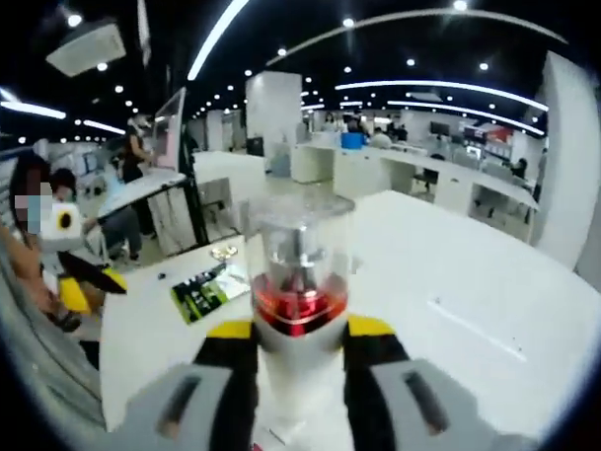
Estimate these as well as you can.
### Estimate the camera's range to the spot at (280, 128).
4.15 m

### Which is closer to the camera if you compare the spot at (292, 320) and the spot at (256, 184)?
The spot at (292, 320)

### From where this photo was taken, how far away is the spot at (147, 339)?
0.23 m

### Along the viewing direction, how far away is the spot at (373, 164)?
2.32 m

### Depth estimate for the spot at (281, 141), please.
4.21 m

